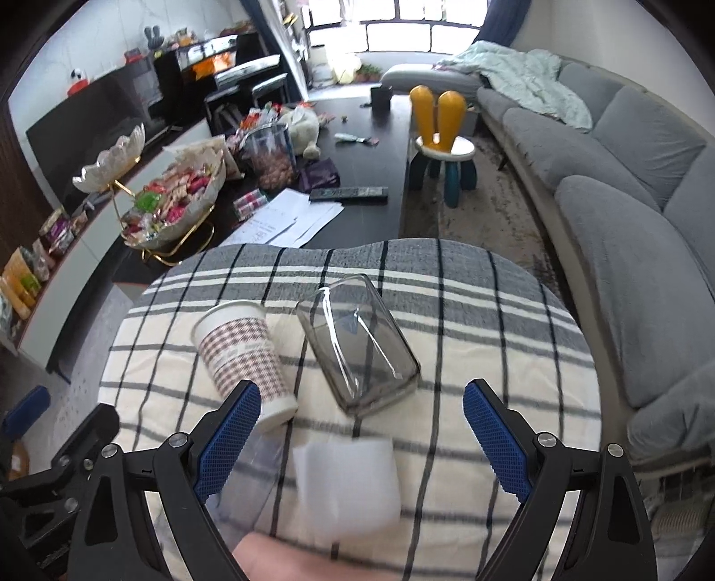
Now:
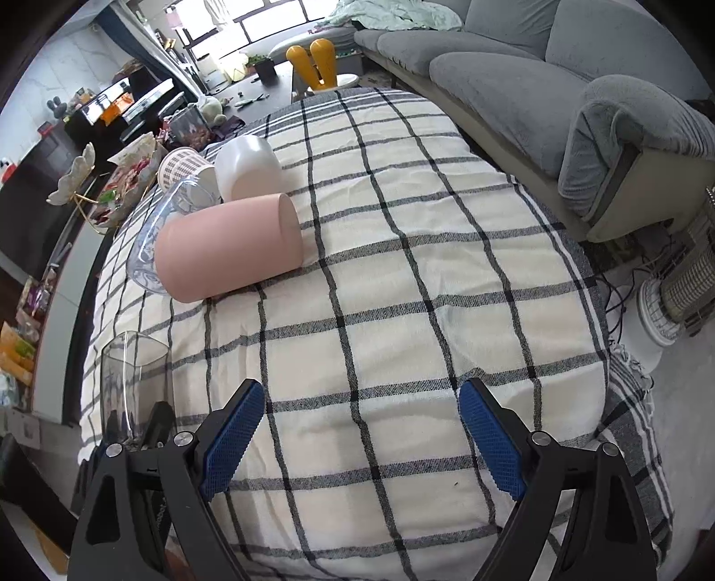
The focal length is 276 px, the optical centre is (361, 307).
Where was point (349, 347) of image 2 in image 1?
out of view
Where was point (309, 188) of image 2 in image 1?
[417, 517]
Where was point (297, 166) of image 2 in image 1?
[411, 456]
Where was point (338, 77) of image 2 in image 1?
[456, 140]
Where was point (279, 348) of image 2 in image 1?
out of view
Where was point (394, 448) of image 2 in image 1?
out of view
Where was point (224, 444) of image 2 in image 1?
on the gripper
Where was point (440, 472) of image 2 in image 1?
out of view
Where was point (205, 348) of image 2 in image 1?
out of view
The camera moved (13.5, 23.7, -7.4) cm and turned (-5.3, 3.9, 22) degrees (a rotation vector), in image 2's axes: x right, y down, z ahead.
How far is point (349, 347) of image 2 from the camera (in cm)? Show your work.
In image 1: out of view, so can't triangulate
Depth ≈ 17.5 cm
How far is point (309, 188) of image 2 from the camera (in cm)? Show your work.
In image 1: (417, 517)
Lens distortion: too large to triangulate
Depth ≈ 25.3 cm
